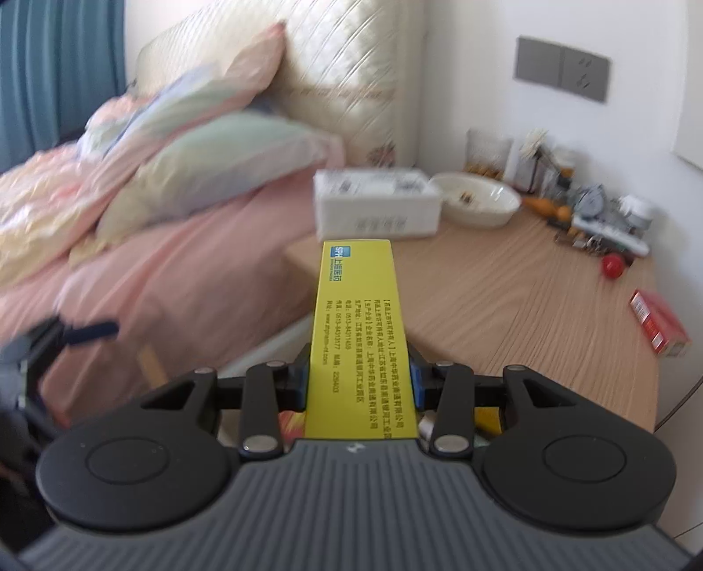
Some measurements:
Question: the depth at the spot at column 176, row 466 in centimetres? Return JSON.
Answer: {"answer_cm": 4.4}

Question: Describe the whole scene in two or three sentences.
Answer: A black gripper holds an object in a bedroom, beside a wooden table. Various small items sit on the table, and a bed with pastel bedding and a cream padded headboard is on the left. A blue curtain hangs behind the bed.

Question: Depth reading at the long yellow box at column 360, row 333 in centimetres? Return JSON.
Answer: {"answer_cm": 12.3}

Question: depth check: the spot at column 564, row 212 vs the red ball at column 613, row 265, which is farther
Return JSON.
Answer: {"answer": "spot at column 564, row 212"}

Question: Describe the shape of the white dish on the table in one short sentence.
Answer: The white dish is round and shallow.

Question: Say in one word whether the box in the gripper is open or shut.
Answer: Shut

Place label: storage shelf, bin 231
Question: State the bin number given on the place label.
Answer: Bin 231

